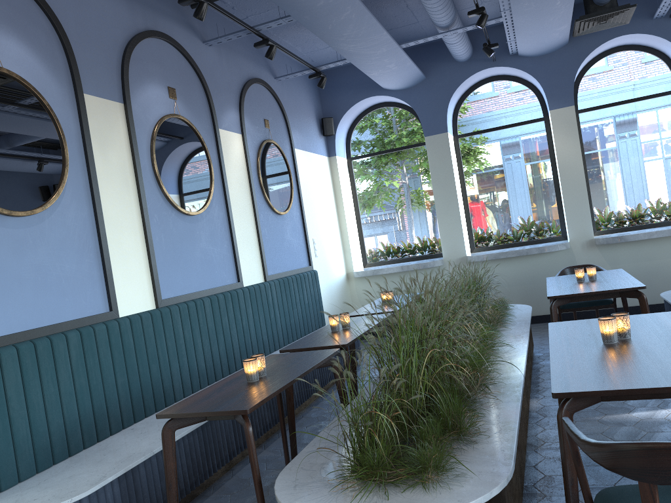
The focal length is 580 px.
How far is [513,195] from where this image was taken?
805cm

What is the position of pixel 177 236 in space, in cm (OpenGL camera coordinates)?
(-127, 12, -468)

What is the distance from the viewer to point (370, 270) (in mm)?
7977

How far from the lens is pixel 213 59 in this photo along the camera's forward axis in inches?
222

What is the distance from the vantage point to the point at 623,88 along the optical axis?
24.7ft

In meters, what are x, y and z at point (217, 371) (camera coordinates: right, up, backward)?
(-0.98, -0.99, -4.79)

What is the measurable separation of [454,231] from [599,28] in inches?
117

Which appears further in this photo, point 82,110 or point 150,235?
point 150,235

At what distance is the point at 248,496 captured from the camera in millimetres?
3489

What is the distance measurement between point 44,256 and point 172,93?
203cm

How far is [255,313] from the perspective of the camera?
5.54 meters

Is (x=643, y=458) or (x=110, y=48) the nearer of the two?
(x=643, y=458)

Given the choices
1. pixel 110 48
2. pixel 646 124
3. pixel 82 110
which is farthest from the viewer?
pixel 646 124

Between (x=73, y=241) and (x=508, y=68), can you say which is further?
(x=508, y=68)

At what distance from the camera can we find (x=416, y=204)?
852 centimetres

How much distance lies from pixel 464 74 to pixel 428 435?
246 inches

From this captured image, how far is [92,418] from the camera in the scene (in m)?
3.48

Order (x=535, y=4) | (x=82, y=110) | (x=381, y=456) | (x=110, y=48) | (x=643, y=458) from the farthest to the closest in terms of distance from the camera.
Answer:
(x=535, y=4) > (x=110, y=48) > (x=82, y=110) > (x=381, y=456) > (x=643, y=458)

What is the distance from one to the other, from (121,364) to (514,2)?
4.72 meters

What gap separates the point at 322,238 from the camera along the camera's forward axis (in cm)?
769

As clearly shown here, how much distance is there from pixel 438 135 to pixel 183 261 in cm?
441

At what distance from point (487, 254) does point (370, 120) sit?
8.98 ft

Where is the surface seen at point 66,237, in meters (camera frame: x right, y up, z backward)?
(-1.66, 0.09, -3.59)
